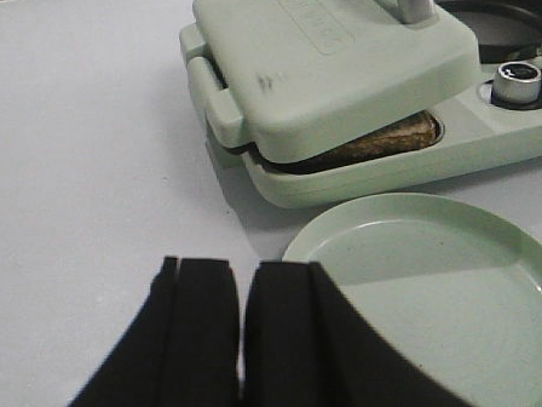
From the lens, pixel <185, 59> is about 20.4 inches away.
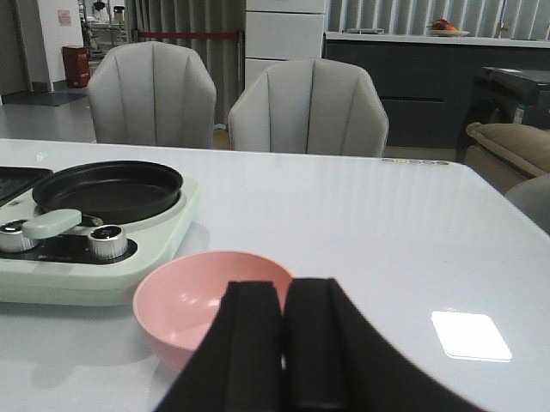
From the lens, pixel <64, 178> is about 20.7 inches away.
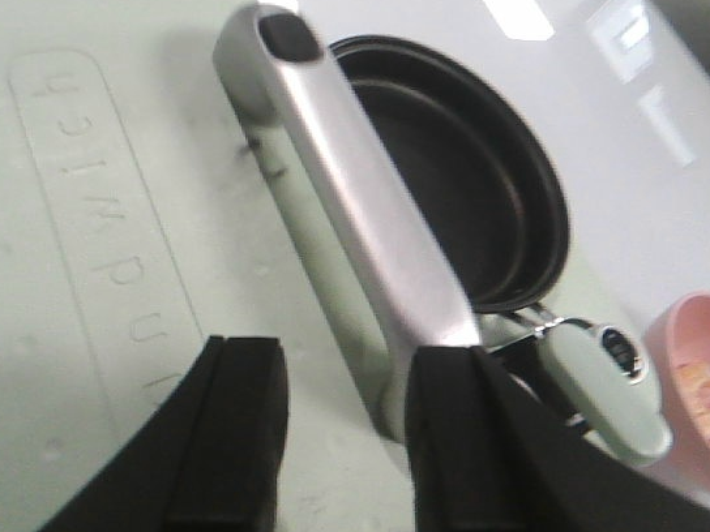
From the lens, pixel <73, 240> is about 6.9 inches away.
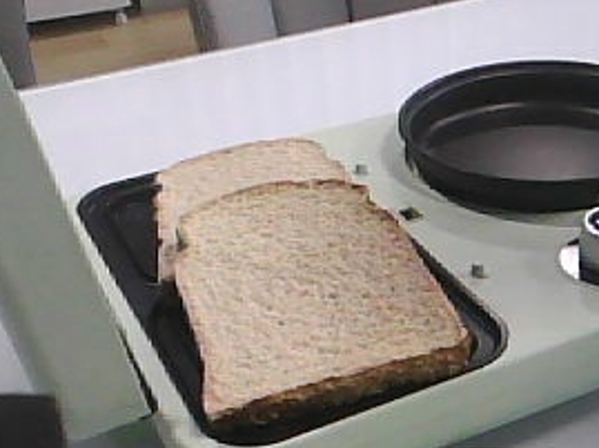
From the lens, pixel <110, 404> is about 14.7 inches away.
